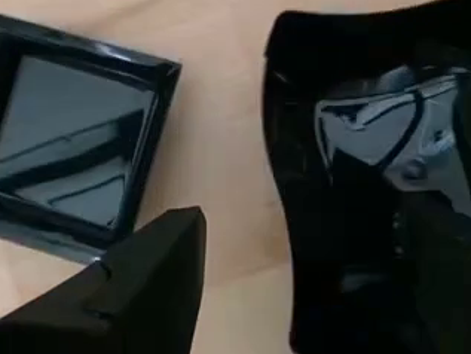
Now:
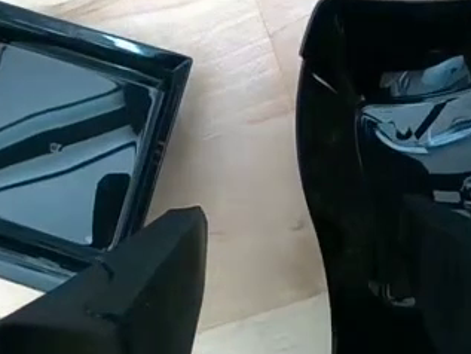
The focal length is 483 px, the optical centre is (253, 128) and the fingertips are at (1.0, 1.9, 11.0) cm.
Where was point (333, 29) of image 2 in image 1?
[289, 39]
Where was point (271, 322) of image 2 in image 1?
[246, 286]
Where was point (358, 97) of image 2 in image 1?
[317, 95]
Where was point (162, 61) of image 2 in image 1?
[156, 68]
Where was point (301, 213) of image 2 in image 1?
[271, 193]
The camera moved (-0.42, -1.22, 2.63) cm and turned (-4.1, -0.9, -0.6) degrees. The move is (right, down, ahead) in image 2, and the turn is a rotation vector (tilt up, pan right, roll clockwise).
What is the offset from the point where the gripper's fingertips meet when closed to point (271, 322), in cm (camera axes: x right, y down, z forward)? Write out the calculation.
Match in image 1: (246, 286)
Lens distortion: small
With the camera's turn undone = (246, 286) rotated by (4.1, 0.9, 0.6) degrees = (252, 248)
Parallax in y = 248 - 322 = -74 px
Pixels from centre = 248 - 128 = 120 px
Depth = (focal length * move down - pixels from centre * move ahead) / parallax = (483 * (-1.22) - 120 * 2.63) / (-74) = (-589.26 - 315.6) / (-74) = -904.86 / (-74) = 12.2 cm
Right of the camera = (x - centre x) * depth / focal length = (271 - 253) * 12.2 / 483 = 0.5 cm
Down from the camera = (y - centre y) * depth / focal length = (322 - 128) * 12.2 / 483 = 4.9 cm
Offset = (right, down, depth) - fingertips = (0.5, 4.9, 12.2) - (1.0, 1.9, 11.0) = (-0.5, 3.0, 1.2) cm
Between the fingers? no
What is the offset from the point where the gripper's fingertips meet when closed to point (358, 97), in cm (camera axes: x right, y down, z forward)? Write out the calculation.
Match in image 1: (317, 95)
Lens distortion: small
With the camera's turn undone = (317, 95) rotated by (4.1, 0.9, 0.6) degrees = (326, 61)
Parallax in y = 61 - 97 = -36 px
Pixels from centre = 61 - 128 = -67 px
Depth = (focal length * move down - pixels from centre * move ahead) / parallax = (483 * (-1.22) - (-67) * 2.63) / (-36) = (-589.26 - (-176.21)) / (-36) = -413.05 / (-36) = 11.5 cm
Right of the camera = (x - centre x) * depth / focal length = (358 - 253) * 11.5 / 483 = 2.5 cm
Down from the camera = (y - centre y) * depth / focal length = (97 - 128) * 11.5 / 483 = -0.7 cm
Offset = (right, down, depth) - fingertips = (2.5, -0.7, 11.5) - (1.0, 1.9, 11.0) = (1.5, -2.6, 0.5) cm
Between the fingers? no
